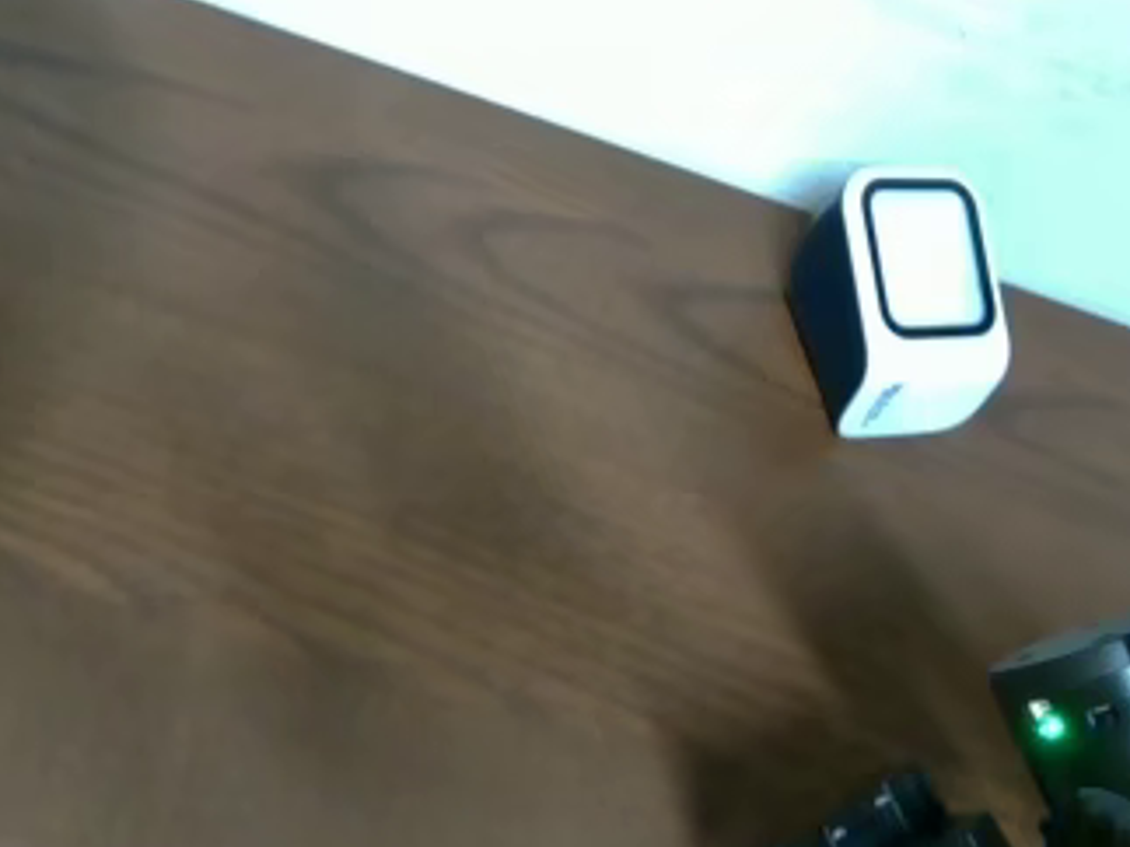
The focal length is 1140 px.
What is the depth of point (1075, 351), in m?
0.68
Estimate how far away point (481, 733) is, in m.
0.48
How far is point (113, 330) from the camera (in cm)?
52.2
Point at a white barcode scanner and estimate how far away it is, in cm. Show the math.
Location: (897, 299)
Edges: (863, 173), (928, 431)
Size in pixels = sqrt((928 - 863)^2 + (431 - 173)^2) = 266 px
Physical size ≈ 13.9 cm
Depth = focal length * physical size / size in pixels = 1140 * 13.9 / 266 = 59.6 cm
